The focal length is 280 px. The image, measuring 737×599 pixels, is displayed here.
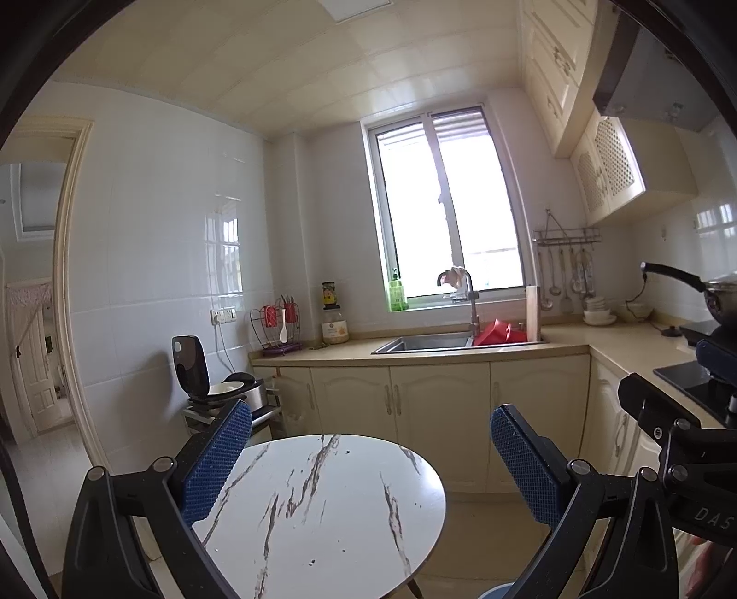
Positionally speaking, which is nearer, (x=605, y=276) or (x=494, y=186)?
(x=605, y=276)

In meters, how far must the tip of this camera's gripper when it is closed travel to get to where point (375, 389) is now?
1.02

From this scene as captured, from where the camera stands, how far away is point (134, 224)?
877 mm

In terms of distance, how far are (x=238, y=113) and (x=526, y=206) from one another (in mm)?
1714

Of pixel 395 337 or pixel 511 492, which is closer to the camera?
pixel 511 492

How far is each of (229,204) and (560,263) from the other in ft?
5.72

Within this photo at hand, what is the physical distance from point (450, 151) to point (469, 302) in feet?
2.98

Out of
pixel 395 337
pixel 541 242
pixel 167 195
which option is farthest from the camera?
pixel 395 337

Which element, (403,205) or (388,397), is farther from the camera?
(403,205)

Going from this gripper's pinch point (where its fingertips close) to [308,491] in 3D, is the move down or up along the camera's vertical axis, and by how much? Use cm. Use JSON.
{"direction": "down", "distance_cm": 20.3}

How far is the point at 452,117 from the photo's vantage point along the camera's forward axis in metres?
1.43

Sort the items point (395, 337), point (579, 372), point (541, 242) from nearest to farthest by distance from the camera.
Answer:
point (579, 372)
point (541, 242)
point (395, 337)

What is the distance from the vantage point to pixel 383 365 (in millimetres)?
1104

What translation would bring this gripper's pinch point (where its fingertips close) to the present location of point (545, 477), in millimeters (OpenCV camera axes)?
(54, 11, -60)

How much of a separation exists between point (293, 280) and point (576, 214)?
1.58 m

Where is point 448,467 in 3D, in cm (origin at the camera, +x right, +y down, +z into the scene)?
(31.1, 54.8, 104.1)

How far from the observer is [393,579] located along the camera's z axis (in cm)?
20.7

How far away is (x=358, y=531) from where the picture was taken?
0.29 meters

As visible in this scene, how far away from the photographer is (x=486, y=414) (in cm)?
96.9

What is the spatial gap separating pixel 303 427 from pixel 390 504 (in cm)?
103.7

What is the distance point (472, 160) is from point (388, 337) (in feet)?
3.72

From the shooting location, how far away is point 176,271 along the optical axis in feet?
3.52

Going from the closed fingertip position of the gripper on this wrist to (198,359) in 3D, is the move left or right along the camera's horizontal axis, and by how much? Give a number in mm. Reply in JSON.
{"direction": "left", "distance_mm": 589}

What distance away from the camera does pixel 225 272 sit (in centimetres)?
133.3

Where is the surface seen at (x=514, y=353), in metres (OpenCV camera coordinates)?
(0.492, 0.088, 0.913)

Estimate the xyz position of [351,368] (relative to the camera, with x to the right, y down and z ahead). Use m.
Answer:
(-0.071, 0.162, 1.159)

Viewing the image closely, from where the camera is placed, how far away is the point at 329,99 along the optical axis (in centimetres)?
134.4
